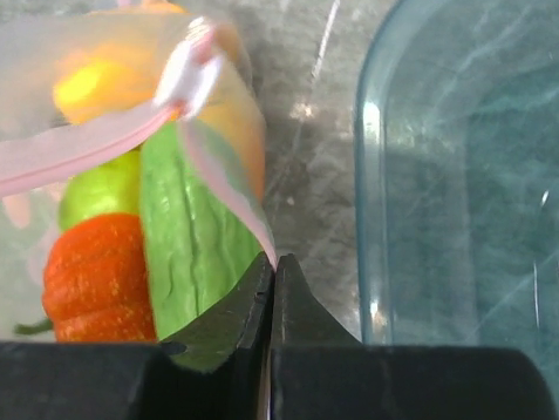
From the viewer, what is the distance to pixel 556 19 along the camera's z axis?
0.798ft

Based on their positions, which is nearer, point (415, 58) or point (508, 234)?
point (508, 234)

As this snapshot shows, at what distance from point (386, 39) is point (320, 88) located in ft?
0.327

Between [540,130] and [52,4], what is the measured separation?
41.4 centimetres

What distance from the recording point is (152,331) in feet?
0.627

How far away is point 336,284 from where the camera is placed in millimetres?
302

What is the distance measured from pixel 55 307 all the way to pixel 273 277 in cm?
12.3

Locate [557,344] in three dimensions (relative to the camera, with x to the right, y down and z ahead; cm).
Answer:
(15.2, 7.3, 24.5)

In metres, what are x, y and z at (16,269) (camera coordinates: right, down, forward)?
(-0.252, 0.057, 0.445)

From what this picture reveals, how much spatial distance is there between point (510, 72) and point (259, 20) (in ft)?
0.558

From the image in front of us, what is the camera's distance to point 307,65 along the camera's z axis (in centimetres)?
30.9

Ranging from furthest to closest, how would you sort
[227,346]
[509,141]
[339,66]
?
1. [339,66]
2. [509,141]
3. [227,346]

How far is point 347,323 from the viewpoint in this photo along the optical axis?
29.9 cm

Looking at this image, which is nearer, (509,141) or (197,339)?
(197,339)

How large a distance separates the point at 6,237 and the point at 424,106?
1.330 feet

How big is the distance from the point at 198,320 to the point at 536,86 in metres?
0.240

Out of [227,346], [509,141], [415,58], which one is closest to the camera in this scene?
[227,346]

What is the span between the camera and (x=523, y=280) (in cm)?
25.3

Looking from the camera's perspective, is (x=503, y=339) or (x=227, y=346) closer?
(x=227, y=346)

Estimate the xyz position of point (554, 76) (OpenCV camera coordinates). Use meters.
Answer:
(0.150, -0.072, 0.244)

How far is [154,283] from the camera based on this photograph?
0.614ft

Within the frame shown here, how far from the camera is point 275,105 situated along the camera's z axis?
0.319 meters

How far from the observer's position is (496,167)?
25.8 cm
